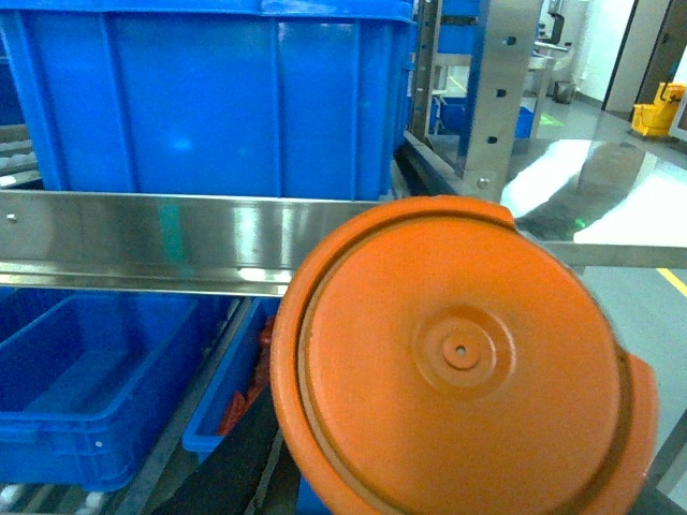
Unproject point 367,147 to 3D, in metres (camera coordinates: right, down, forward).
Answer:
(0.014, -0.102, 0.367)

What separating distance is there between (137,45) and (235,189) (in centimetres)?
13.2

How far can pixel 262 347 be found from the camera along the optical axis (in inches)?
39.75

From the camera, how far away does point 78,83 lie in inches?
13.81

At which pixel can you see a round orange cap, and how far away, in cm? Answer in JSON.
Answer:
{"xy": [451, 366], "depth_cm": 6.6}

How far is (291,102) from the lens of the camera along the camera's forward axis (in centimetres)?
35.0

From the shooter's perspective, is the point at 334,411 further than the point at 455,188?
No

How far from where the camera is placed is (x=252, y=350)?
950mm

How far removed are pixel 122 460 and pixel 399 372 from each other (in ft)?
2.689

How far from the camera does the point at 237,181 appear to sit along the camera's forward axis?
381 mm

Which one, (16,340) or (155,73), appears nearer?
(155,73)

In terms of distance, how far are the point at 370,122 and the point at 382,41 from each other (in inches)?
2.42

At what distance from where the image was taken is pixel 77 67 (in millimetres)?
345

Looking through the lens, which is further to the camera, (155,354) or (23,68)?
(155,354)

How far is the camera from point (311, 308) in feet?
0.217

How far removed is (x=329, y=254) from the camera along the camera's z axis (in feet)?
0.219

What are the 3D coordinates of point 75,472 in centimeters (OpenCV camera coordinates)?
(-45.4, 33.8, 70.6)

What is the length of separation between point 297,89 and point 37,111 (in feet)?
0.731
